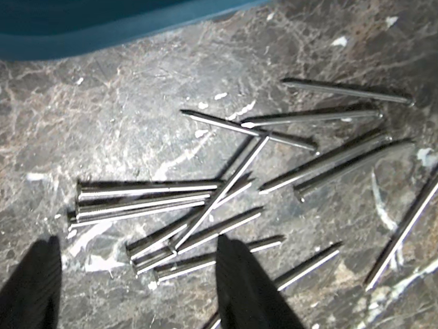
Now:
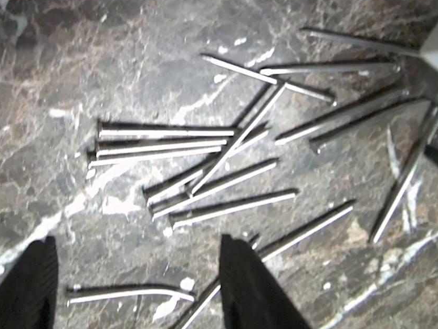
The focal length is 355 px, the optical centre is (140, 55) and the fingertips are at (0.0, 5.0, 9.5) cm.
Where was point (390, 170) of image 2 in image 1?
[376, 211]
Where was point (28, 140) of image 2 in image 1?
[6, 205]
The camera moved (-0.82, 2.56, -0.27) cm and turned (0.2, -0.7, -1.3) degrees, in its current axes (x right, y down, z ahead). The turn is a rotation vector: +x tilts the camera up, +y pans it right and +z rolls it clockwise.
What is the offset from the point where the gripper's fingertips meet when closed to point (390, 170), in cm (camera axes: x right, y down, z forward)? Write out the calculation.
Match in image 1: (376, 211)
Lens distortion: small
With the camera's turn undone = (376, 211) rotated by (-0.2, 0.7, 1.3) degrees = (379, 219)
Disparity in y = 219 - 170 = 49 px
Pixels from centre = 219 - 55 = 164 px
Depth = (focal length * move down - pixels from centre * move ahead) / disparity = (355 * 2.56 - 164 * (-0.27)) / 49 = (908.8 - (-44.28)) / 49 = 953.08 / 49 = 19.5 cm
Right of the camera ≈ 13.8 cm
Down from the camera ≈ 5.9 cm
Offset = (right, down, depth) - fingertips = (13.8, 5.9, 19.5) - (0.0, 5.0, 9.5) = (13.8, 0.9, 10.0) cm
Is that point where the fingertips would close? no
